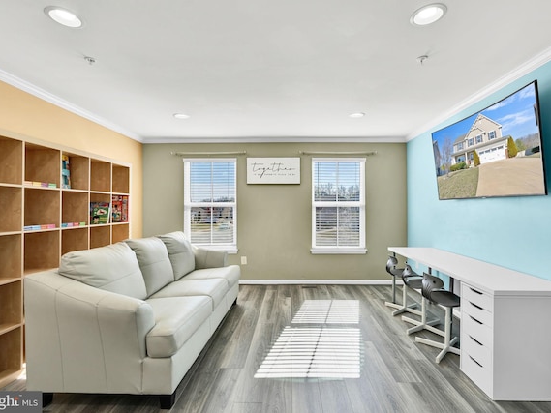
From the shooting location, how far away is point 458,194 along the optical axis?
2997mm

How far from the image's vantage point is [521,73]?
227 cm

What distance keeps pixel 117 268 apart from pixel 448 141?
341 centimetres

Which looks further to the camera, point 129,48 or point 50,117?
point 50,117

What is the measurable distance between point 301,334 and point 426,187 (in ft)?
8.69

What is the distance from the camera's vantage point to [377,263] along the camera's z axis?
462 cm

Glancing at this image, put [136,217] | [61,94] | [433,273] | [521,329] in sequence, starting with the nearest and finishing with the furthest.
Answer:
[521,329]
[61,94]
[433,273]
[136,217]

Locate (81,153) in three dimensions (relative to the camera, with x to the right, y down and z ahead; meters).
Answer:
(-1.93, -0.53, 2.92)

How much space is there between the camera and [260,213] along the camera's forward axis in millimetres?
4698

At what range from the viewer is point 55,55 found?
2.18 metres

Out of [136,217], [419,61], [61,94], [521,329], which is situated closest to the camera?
[521,329]

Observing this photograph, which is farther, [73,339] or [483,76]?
[483,76]

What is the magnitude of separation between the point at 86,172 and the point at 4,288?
1261mm

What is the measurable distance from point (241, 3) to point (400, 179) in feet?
12.7

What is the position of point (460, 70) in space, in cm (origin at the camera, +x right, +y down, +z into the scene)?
(153, -113, 231)

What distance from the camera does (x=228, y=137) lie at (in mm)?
4650

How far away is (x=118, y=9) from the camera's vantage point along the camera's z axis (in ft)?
5.41

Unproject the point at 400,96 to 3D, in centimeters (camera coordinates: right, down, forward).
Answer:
(128, -113, 287)

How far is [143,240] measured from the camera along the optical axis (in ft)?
9.61

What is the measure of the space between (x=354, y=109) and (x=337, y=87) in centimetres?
70

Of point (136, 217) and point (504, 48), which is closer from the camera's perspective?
point (504, 48)

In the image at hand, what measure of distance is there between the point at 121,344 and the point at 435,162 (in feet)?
11.7

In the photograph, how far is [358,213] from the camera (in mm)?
4717
